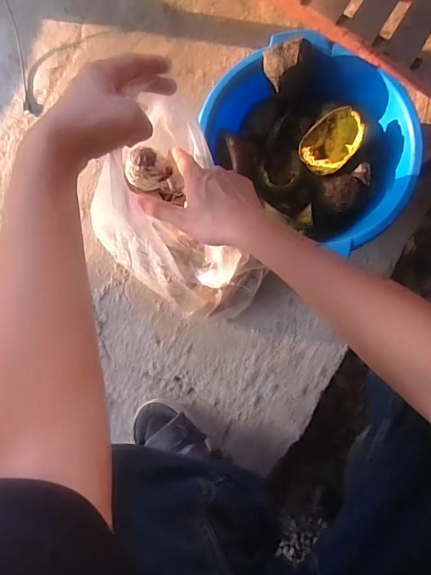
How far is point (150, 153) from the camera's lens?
532mm

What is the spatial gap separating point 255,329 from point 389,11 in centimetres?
46.8

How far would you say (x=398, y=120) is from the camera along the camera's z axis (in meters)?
0.618

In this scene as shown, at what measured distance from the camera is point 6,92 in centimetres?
74.4

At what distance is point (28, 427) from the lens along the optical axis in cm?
22.6

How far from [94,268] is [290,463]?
0.481 meters

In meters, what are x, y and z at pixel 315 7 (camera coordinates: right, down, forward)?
(0.123, -0.345, 0.528)

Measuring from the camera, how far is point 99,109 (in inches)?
13.15

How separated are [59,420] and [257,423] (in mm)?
497

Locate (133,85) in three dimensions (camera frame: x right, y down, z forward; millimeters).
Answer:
(-77, -191, 406)

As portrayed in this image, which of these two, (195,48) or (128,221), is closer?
(128,221)

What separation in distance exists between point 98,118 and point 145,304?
407mm

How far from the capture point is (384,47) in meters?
0.524

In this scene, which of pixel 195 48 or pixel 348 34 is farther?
pixel 195 48

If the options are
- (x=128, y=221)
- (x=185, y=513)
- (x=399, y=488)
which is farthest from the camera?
(x=128, y=221)

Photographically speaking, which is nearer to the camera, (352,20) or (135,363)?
(352,20)

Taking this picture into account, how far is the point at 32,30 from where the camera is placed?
2.421 feet

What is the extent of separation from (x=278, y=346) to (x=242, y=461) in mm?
188

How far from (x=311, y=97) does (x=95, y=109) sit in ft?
1.414

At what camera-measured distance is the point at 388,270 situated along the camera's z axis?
0.704 meters

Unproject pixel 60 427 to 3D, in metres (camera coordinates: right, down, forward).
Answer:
(-0.085, 0.076, 0.235)

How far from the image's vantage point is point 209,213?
448mm

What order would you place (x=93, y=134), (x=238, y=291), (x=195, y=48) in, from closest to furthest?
(x=93, y=134)
(x=238, y=291)
(x=195, y=48)
